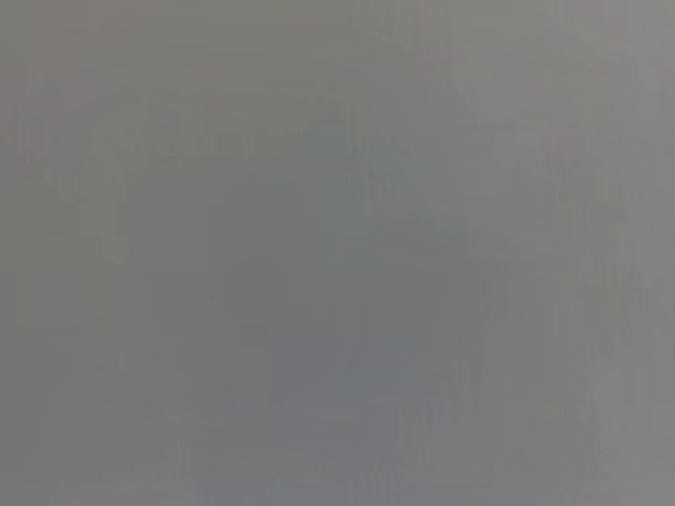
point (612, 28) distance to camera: 35 cm
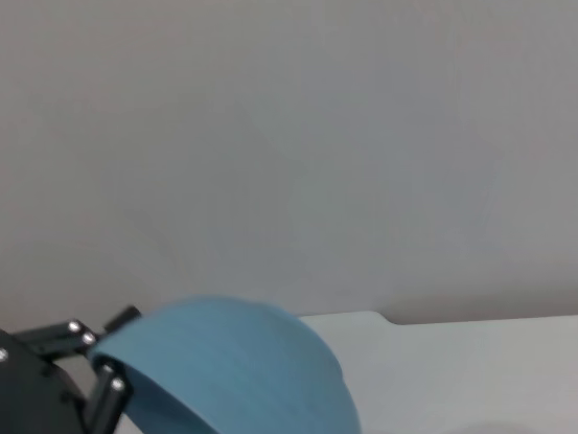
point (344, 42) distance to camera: 45 cm
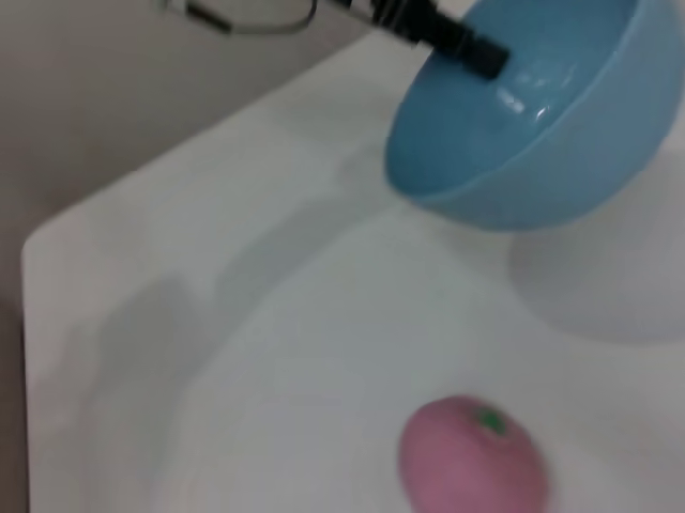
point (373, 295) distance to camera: 48 cm
